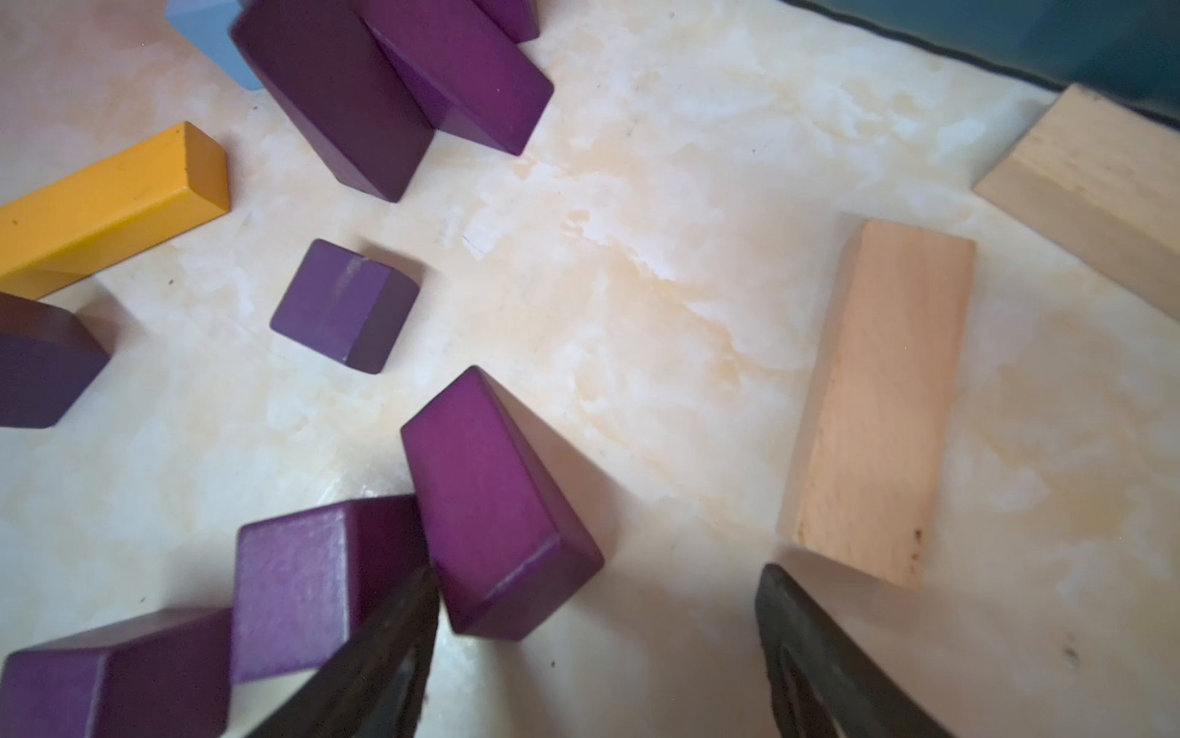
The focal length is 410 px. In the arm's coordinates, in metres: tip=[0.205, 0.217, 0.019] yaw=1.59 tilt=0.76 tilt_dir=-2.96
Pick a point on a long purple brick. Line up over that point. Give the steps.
Long purple brick: at (492, 505)
Where the gripper would land: (600, 582)
Error right in the image ≈ -0.023 m
Error up in the image ≈ 0.017 m
Image right, in the arm's axes = (cos(yaw), sin(yaw)) = (cos(1.59), sin(1.59)) = (-0.019, 1.000)
Image up, in the arm's axes = (-sin(yaw), cos(yaw)) = (-1.000, -0.019)
Move = error right × image right + error up × image up = -0.023 × (-0.019, 1.000) + 0.017 × (-1.000, -0.019) = (-0.017, -0.023) m
New position = tip + move = (0.205, 0.217) + (-0.017, -0.023) = (0.188, 0.194) m
Distance to move = √((-0.017)² + (-0.023)²) = 0.029 m
Lined up to begin with (within 0.02 m)? 0.029 ≥ 0.02, so no
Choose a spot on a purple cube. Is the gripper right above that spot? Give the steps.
Purple cube: at (300, 580)
Where the gripper would land: (600, 582)
Error right in the image ≈ -0.061 m
Error up in the image ≈ 0.003 m
Image right, in the arm's axes = (cos(yaw), sin(yaw)) = (cos(1.59), sin(1.59)) = (-0.019, 1.000)
Image up, in the arm's axes = (-sin(yaw), cos(yaw)) = (-1.000, -0.019)
Move = error right × image right + error up × image up = -0.061 × (-0.019, 1.000) + 0.003 × (-1.000, -0.019) = (-0.002, -0.061) m
New position = tip + move = (0.205, 0.217) + (-0.002, -0.061) = (0.203, 0.156) m
Distance to move = √((-0.002)² + (-0.061)²) = 0.061 m
Lined up (within 0.02 m)? 0.061 ≥ 0.02, so no
